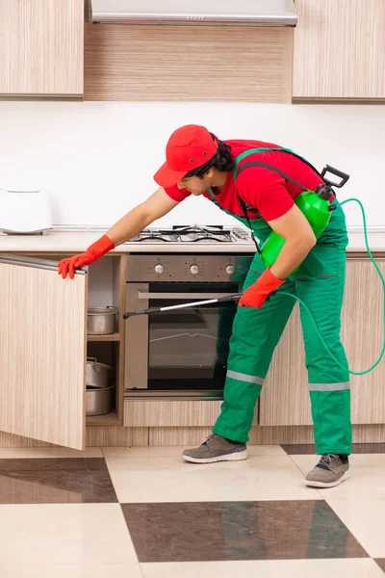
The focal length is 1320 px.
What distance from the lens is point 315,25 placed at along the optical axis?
555cm

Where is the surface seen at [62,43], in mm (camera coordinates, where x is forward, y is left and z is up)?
(5388, 532, 999)

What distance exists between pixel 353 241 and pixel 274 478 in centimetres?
124

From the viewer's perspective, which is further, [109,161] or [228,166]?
[109,161]

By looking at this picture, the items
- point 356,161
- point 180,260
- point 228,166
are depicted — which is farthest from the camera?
point 356,161

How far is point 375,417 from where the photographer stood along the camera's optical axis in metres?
5.58

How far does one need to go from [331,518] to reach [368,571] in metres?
0.59

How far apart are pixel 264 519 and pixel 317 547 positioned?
1.11 feet

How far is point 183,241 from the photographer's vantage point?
540cm

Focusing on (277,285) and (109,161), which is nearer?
(277,285)

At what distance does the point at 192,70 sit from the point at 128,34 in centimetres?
33

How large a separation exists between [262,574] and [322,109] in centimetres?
295

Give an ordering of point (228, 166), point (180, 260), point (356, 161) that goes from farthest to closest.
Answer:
point (356, 161) → point (180, 260) → point (228, 166)

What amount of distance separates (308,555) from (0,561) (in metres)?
0.92

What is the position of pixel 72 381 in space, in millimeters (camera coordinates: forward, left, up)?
(4870, 442, -342)

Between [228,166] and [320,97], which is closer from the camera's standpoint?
[228,166]

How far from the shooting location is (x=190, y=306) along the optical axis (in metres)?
5.32

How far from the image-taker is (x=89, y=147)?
20.0 feet

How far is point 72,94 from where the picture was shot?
5.48m

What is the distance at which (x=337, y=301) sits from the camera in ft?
15.9

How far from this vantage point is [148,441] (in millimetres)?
5531

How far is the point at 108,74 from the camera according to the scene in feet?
19.7

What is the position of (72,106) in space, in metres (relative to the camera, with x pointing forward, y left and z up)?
(6.03, 0.55, 0.83)
